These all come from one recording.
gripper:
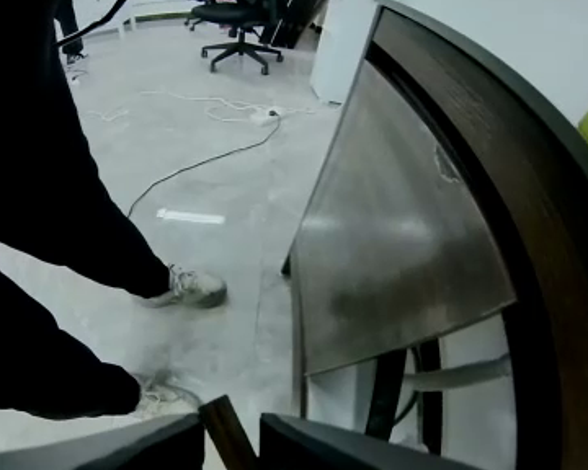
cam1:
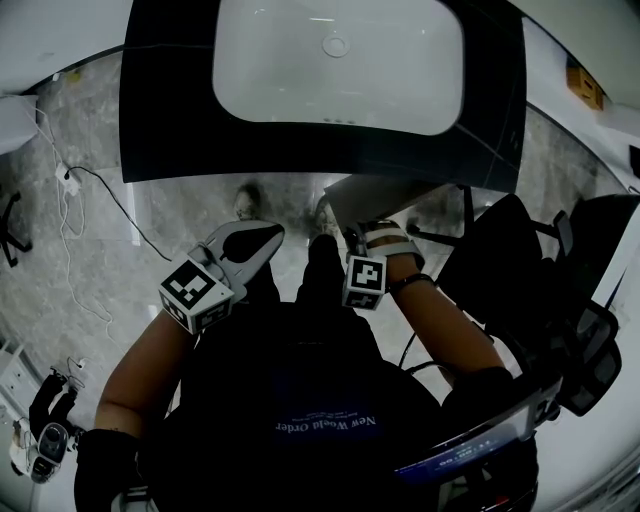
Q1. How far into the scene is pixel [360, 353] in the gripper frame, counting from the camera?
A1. Approx. 0.321 m

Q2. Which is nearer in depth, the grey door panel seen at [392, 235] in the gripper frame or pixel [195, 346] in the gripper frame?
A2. The grey door panel seen at [392, 235] in the gripper frame

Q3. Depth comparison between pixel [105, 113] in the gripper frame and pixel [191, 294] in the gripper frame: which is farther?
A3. Pixel [105, 113] in the gripper frame

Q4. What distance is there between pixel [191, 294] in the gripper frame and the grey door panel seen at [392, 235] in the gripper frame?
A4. Approx. 0.610 m

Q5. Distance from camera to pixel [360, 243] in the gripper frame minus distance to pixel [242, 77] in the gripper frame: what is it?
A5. Approx. -1.489 m

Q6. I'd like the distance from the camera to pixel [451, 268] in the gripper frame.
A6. Approx. 0.204 m

